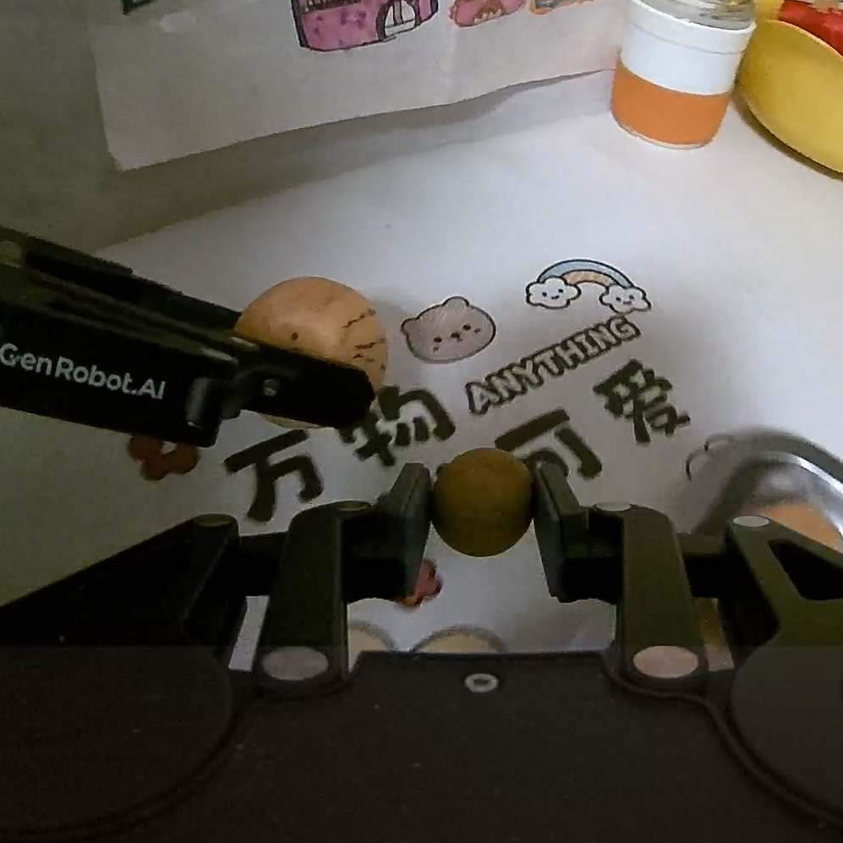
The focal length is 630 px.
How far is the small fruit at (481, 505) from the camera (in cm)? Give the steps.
Real span: about 2.4 cm
Endpoints: (481, 448), (481, 556)
Span in pixels = 556 - 448 = 108 px
Distance from the camera = focal length * real span / span in pixels = 630 * 2.4 / 108 = 14.0 cm
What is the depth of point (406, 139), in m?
0.357
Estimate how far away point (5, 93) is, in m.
0.215
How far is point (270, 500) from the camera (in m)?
0.210
